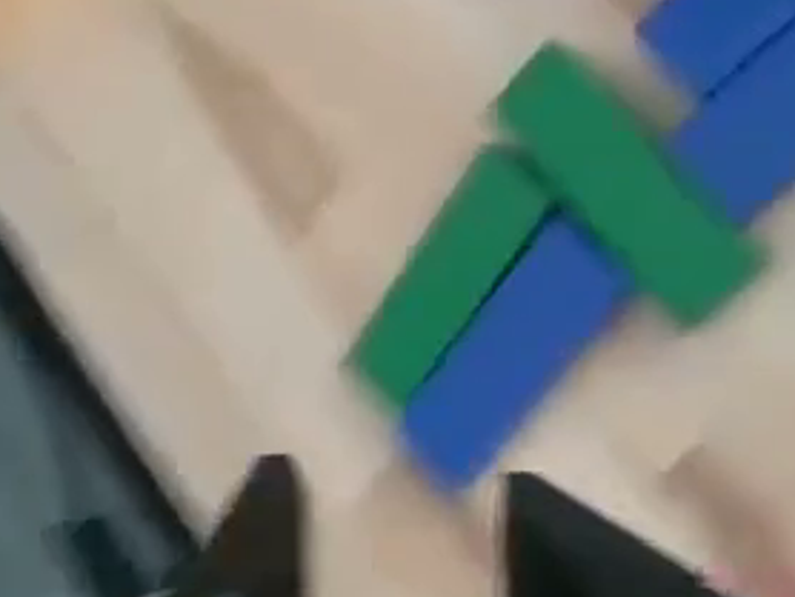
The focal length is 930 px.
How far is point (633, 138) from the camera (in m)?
0.212
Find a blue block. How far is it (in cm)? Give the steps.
Position in the image: (561, 295)
Opposite edges: (427, 469), (596, 249)
Size in pixels = √((596 - 427)² + (469 - 249)²) = 277 px
True size ≈ 7.4 cm
Distance from the camera = focal length × true size / size in pixels = 930 × 7.4 / 277 = 24.8 cm
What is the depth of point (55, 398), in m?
0.370
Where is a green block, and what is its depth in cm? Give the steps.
Position in the image: (693, 258)
Opposite edges: (518, 71), (728, 298)
Size in pixels = √((728 - 518)² + (298 - 71)²) = 309 px
True size ≈ 7.5 cm
Distance from the camera = focal length × true size / size in pixels = 930 × 7.5 / 309 = 22.6 cm
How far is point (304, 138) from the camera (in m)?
0.290
